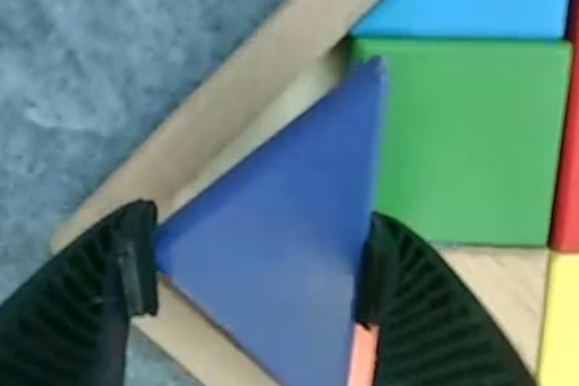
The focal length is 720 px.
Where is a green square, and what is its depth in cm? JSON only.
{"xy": [472, 132], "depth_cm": 11.9}
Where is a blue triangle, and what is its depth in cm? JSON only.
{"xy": [261, 250], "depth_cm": 11.0}
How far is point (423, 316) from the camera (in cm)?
9.5
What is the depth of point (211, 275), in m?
0.111
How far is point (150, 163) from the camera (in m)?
0.122
